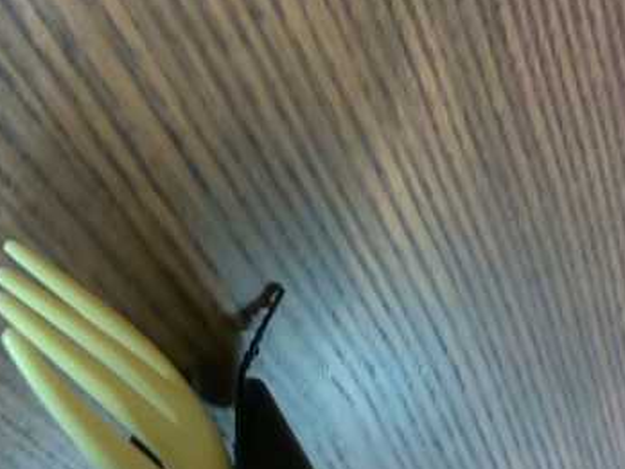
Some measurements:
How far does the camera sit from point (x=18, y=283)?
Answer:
Estimated at 76 millimetres.
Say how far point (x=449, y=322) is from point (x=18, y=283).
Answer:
About 75 millimetres, straight-line.
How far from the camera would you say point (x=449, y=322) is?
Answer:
Roughly 112 millimetres from the viewpoint.
